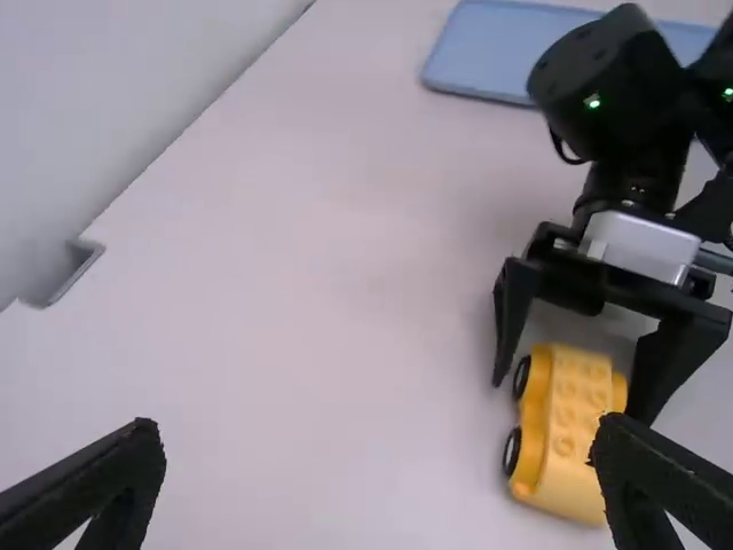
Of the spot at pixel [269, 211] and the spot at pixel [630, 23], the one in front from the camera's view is the spot at pixel [630, 23].
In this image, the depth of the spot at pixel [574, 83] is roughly 24 cm.
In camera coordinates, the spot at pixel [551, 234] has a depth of 27 cm.
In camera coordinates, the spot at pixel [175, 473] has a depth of 25 cm.
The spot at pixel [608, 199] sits 26 cm from the camera.
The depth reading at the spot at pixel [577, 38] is 26 cm.
